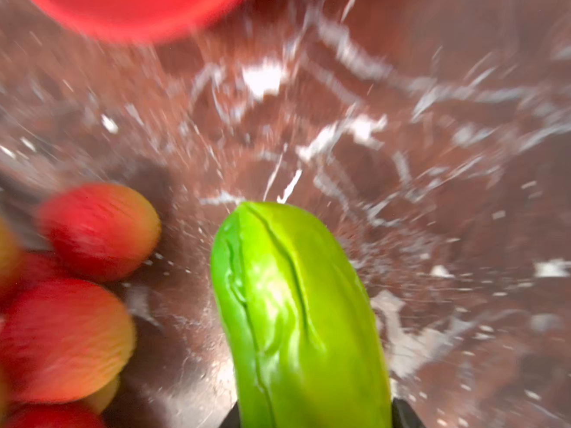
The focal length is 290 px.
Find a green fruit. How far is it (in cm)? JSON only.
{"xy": [292, 301], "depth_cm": 7.0}
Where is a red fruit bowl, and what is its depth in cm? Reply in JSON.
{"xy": [113, 11], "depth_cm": 9.6}
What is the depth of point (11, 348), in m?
0.086
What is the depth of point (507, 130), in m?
0.136
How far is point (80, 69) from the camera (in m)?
0.143
